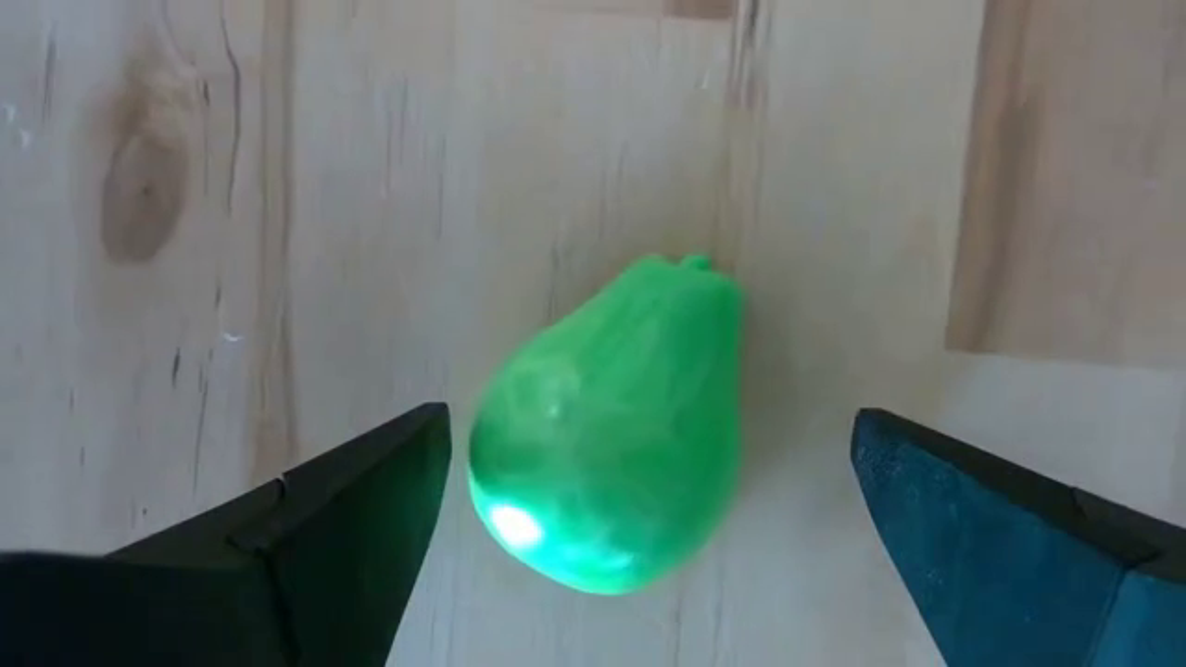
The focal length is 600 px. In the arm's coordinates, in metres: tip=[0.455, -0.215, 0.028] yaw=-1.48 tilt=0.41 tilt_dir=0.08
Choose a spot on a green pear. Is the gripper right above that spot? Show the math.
Green pear: at (612, 445)
Spot straight below the gripper: (652, 443)
Error right in the image ≈ -0.008 m
Error up in the image ≈ 0.002 m
Image right, in the arm's axes = (cos(yaw), sin(yaw)) = (cos(-1.48), sin(-1.48)) = (0.091, -0.996)
Image up, in the arm's axes = (-sin(yaw), cos(yaw)) = (0.996, 0.091)
Move = error right × image right + error up × image up = -0.008 × (0.091, -0.996) + 0.002 × (0.996, 0.091) = (0.001, 0.008) m
Target = tip + move = (0.455, -0.215) + (0.001, 0.008) = (0.456, -0.207) m
Length of the move = √(0.001² + 0.008²) = 0.008 m
Lined up (within 0.02 m)? 0.008 < 0.02, so yes
